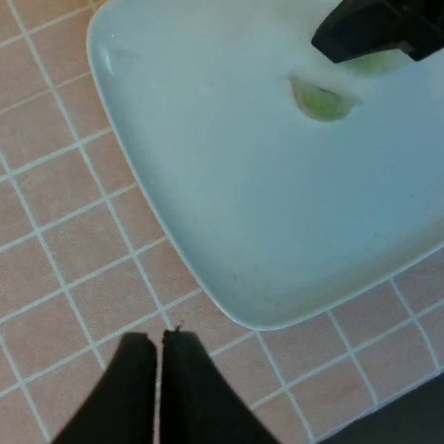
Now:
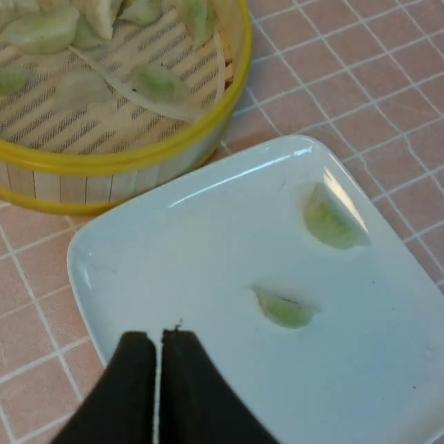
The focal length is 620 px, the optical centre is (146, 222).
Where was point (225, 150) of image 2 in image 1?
out of view
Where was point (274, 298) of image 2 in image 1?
[311, 89]
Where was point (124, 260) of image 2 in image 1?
[149, 44]
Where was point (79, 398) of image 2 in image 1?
[101, 189]
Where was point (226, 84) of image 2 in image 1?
out of view
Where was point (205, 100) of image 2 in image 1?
out of view
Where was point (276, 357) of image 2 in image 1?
[306, 152]
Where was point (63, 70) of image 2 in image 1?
out of view
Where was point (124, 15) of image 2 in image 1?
out of view
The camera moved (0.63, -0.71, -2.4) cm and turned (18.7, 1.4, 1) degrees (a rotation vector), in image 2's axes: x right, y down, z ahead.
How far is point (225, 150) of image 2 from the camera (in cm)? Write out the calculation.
In image 1: out of view, so can't triangulate
Estimated depth ~ 50.5 cm
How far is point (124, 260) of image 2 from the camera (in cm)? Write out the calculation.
In image 1: (149, 44)
Lens distortion: small
With the camera's turn undone = (149, 44) rotated by (-18.7, -1.4, -1) degrees = (133, 251)
Disparity in x = 133 - 124 = 9 px, too small to triangulate
Estimated depth ~ 44.3 cm
